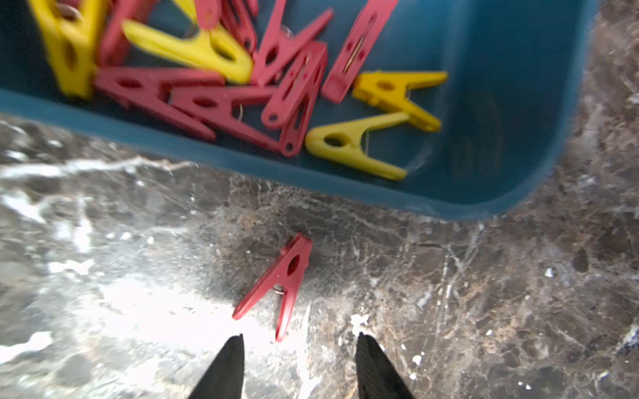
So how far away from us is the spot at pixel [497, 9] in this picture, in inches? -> approximately 6.1in
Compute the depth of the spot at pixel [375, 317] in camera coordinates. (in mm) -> approximately 170mm
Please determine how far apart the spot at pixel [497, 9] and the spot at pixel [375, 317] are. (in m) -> approximately 0.180m
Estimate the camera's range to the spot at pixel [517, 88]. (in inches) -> approximately 5.3in
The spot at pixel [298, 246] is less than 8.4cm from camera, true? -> no
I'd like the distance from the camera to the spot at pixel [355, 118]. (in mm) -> approximately 154mm
